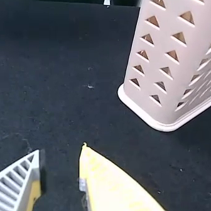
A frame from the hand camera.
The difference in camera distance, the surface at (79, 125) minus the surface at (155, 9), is 58 mm.
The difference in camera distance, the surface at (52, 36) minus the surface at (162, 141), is 85 mm.
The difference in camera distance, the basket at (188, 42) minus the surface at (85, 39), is -157 mm.
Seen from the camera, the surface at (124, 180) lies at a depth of 107 mm.
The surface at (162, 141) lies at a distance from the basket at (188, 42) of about 99 mm.
